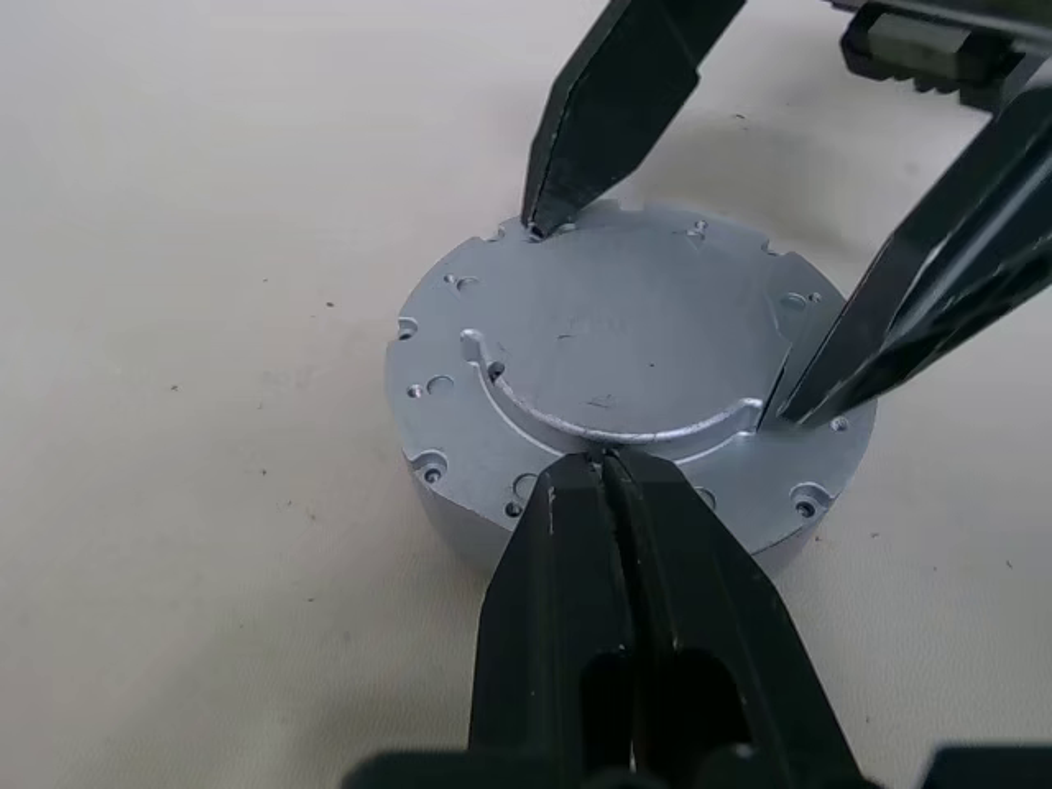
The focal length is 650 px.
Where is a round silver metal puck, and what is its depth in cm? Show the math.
Location: (641, 329)
Opposite edges: (387, 393), (779, 371)
Size in pixels = sqrt((779 - 387)^2 + (393 - 371)^2) = 393 px
Real size ≈ 6.9 cm
Distance = focal length * real size / size in pixels = 650 * 6.9 / 393 = 11.4 cm
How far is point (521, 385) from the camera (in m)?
0.11
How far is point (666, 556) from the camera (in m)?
0.07
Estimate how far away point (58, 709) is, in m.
0.11
